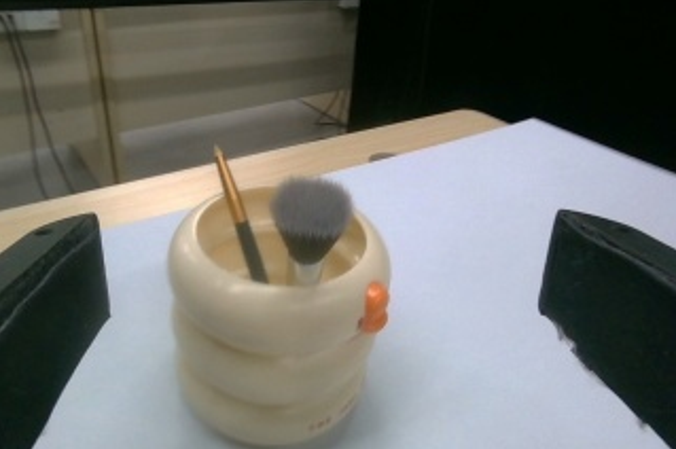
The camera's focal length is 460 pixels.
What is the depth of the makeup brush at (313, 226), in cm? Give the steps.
Actual size ≈ 2.4 cm
Edge pixels: (282, 238), (352, 212)
Size in pixels = sqrt((352 - 282)^2 + (238 - 212)^2) = 75 px
Distance from the camera = focal length * actual size / size in pixels = 460 * 2.4 / 75 = 14.7 cm
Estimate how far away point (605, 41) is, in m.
0.998
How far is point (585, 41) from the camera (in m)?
1.035
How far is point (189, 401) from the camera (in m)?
0.229
